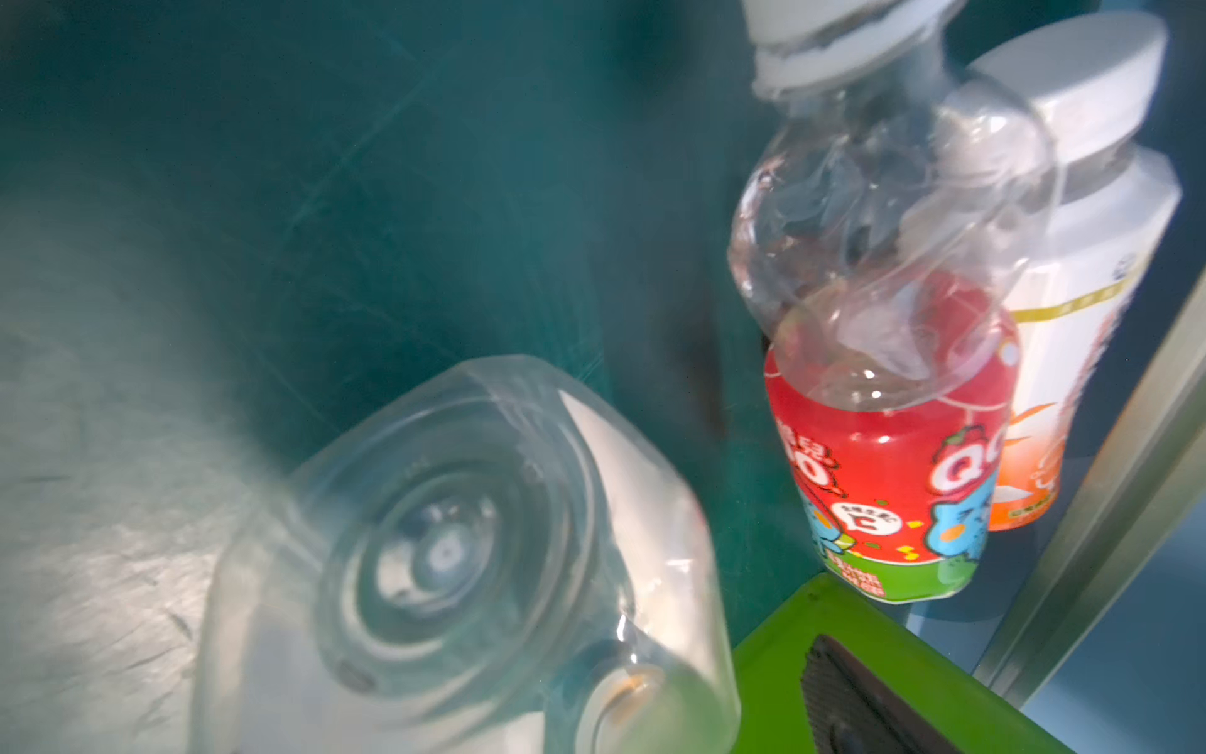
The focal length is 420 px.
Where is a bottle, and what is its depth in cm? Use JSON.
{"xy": [889, 221], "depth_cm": 8.7}
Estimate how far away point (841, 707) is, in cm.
7.7
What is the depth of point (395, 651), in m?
0.101
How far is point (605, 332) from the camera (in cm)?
11.4
